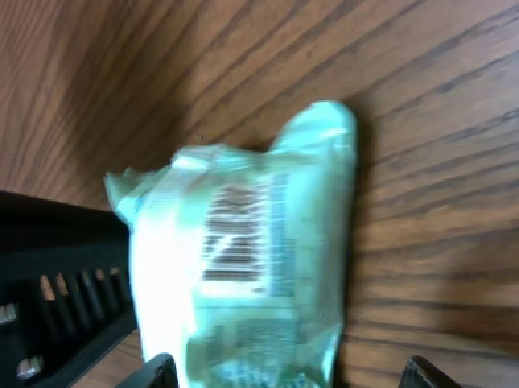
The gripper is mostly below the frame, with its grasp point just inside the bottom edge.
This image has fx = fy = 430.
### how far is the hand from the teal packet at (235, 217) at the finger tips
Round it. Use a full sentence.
From the end effector fingertips to the teal packet it is 0.04 m.

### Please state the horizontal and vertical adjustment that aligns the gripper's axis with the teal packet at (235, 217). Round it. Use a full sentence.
To line the gripper up with the teal packet at (235, 217) in its own frame, it should move 0.01 m left and 0.03 m up.

